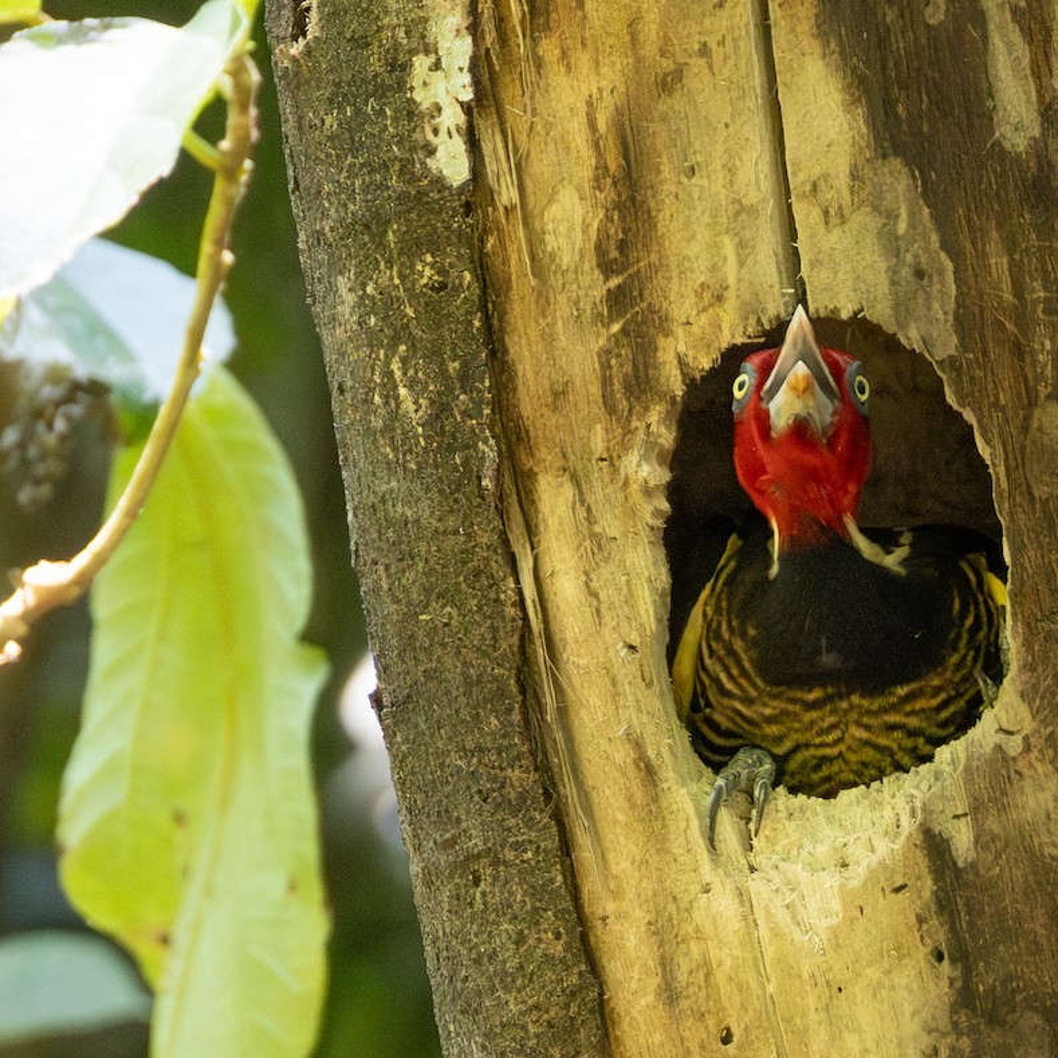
How much distance separates the camera from the nest hole?
Roughly 67.1 centimeters from the viewpoint.
